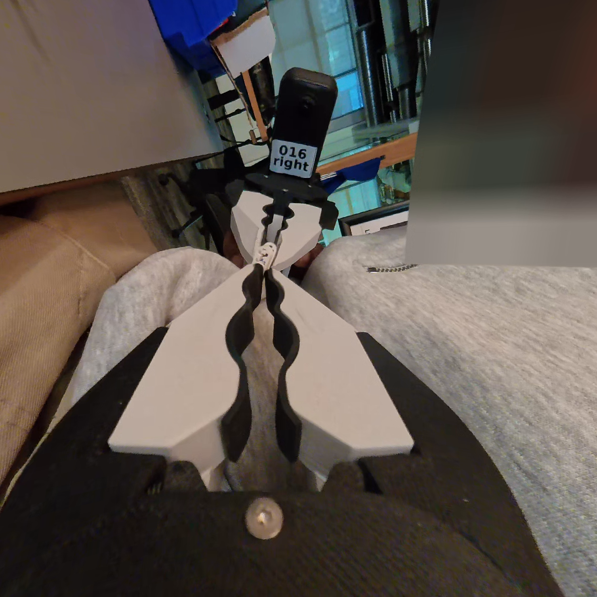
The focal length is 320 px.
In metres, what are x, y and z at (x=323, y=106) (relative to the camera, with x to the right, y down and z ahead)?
(0.017, -0.148, 0.251)

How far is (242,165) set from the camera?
233.3 cm

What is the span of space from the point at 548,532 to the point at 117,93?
315 mm

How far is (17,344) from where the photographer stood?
0.367 feet

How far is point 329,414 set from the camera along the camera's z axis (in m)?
0.07

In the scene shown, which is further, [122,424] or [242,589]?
[122,424]

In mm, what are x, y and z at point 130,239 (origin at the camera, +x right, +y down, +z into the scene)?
(-139, -48, 251)

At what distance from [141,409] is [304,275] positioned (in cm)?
21.2

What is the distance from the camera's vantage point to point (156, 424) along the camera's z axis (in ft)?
0.21

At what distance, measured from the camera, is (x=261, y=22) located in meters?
0.44

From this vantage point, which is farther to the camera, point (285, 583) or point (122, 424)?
point (122, 424)

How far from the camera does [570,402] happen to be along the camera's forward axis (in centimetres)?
10.8

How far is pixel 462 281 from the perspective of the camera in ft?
0.60

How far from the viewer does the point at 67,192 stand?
0.18m

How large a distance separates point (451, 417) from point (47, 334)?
14.7 cm

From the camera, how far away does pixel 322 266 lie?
0.23 m

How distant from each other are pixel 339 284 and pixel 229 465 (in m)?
0.13

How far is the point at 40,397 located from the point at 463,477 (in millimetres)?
141

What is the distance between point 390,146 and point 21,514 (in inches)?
123.81

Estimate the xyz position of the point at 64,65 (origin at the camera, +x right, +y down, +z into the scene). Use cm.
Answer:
(-12.8, -12.7, 16.3)
